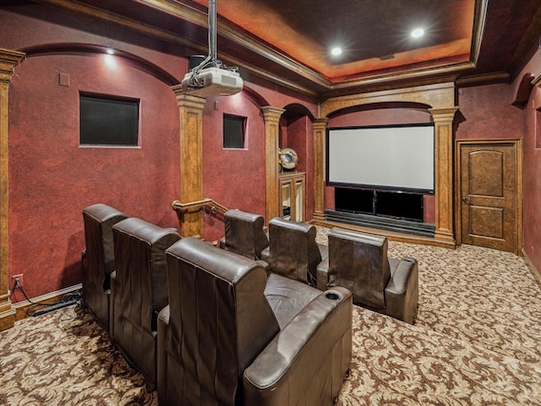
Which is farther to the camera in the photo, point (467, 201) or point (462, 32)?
point (467, 201)

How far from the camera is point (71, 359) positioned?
2130 mm

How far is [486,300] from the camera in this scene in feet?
10.7

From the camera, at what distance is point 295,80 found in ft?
18.1

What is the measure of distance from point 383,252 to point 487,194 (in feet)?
12.8

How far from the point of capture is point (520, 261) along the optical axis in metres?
4.43

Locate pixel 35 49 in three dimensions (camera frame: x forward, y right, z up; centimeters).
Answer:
(278, -210, 138)

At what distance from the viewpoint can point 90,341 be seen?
7.67ft

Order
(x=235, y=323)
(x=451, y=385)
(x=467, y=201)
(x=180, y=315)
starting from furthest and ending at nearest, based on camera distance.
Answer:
(x=467, y=201) > (x=451, y=385) > (x=180, y=315) > (x=235, y=323)

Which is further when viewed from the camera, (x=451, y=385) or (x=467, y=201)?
(x=467, y=201)

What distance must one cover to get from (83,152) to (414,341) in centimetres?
349

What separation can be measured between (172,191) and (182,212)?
30 centimetres

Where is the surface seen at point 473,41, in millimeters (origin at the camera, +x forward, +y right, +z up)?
(3774, 2648, 2101)

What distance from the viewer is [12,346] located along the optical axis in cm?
232

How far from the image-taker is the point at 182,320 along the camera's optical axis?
4.53 ft

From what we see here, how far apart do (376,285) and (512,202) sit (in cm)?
396

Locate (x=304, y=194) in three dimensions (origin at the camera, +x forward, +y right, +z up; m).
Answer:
(6.83, 0.80, 0.20)

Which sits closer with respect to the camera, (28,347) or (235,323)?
(235,323)

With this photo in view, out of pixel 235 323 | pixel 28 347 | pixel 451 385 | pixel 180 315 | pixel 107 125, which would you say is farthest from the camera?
pixel 107 125

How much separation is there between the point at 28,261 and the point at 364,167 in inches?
225

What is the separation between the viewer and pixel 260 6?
332 centimetres

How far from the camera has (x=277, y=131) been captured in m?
5.57

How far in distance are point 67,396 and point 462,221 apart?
5.95 m
